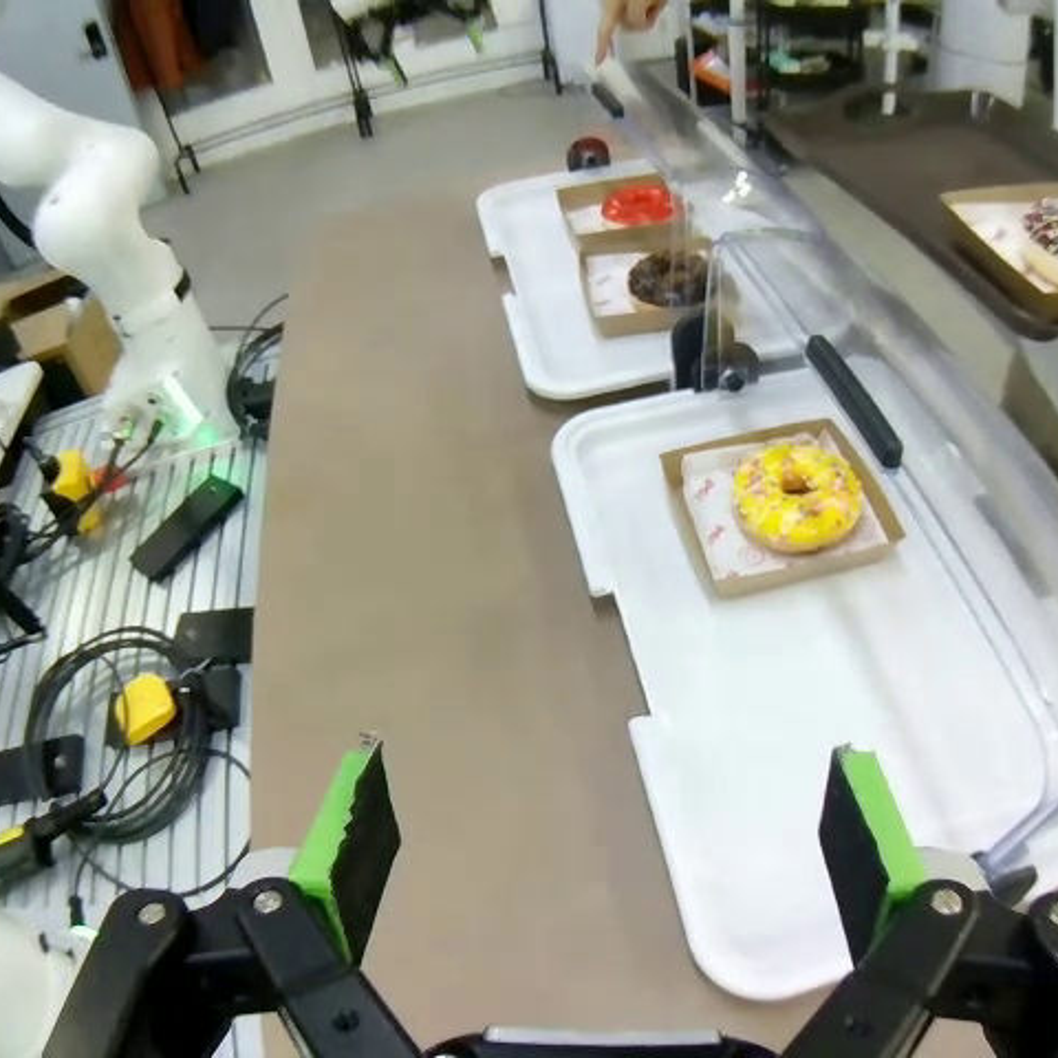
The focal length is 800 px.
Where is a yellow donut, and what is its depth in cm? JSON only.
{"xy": [799, 501], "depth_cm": 55.2}
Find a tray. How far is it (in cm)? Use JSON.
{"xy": [911, 655], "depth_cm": 49.4}
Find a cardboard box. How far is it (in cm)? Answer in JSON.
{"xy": [779, 567], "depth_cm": 54.9}
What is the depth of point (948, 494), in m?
0.341
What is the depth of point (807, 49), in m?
2.707
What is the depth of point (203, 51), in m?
3.149
